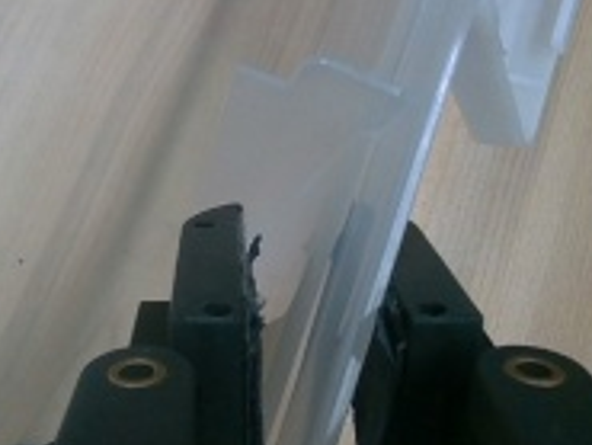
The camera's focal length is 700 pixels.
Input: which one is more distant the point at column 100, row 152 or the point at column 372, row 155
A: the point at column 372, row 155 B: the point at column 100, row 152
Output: B
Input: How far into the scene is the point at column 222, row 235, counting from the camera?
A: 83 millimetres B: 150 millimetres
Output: A
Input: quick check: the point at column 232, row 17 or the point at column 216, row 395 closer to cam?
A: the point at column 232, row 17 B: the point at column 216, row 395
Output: B
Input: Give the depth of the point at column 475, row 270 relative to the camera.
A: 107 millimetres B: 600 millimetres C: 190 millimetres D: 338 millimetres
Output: C
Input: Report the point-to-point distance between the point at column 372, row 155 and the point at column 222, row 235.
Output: 20 millimetres
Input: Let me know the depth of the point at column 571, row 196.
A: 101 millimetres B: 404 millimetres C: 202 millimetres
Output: C
